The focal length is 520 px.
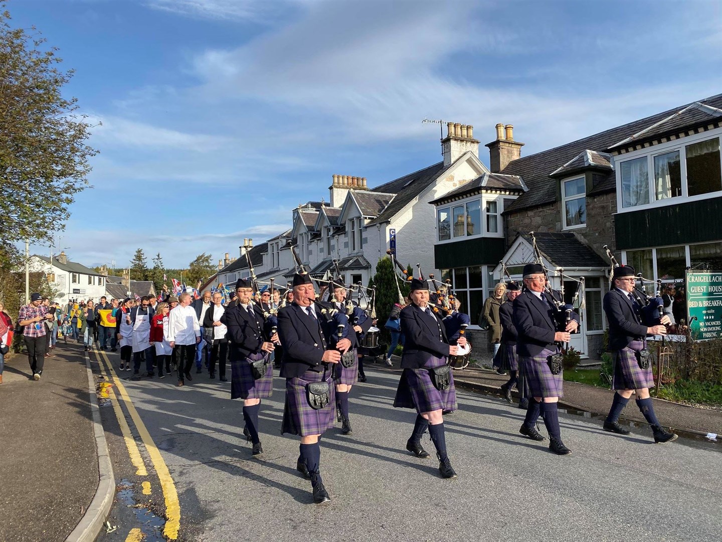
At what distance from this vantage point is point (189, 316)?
455 inches

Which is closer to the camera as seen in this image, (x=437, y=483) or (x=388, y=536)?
(x=388, y=536)

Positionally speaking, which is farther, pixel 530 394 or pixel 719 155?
pixel 719 155

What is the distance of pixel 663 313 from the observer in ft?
23.1

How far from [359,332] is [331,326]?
1.44 metres

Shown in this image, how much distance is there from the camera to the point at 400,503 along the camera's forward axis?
456cm

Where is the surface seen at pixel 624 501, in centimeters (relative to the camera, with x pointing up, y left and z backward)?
(-198, -228, -453)

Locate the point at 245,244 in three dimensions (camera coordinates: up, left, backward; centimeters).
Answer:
(253, 1106, -5047)

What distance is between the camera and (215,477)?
5422 mm

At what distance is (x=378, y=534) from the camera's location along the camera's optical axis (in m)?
3.96

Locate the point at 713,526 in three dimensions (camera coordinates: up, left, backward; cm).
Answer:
(-196, -270, -403)

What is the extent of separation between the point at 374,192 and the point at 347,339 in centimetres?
2510

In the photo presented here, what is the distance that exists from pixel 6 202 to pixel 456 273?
609 inches

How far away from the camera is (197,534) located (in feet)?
13.5

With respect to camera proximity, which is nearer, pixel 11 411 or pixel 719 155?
pixel 11 411

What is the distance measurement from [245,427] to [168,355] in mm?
7337

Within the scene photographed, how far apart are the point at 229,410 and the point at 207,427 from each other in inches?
45.1

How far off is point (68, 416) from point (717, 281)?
39.3 ft

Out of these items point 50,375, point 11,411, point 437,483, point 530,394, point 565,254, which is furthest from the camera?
point 565,254

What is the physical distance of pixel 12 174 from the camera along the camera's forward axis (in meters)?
12.8

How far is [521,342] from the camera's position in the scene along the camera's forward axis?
249 inches

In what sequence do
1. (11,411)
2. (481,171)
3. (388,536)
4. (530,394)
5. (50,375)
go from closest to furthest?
(388,536), (530,394), (11,411), (50,375), (481,171)

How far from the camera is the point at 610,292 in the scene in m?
6.68
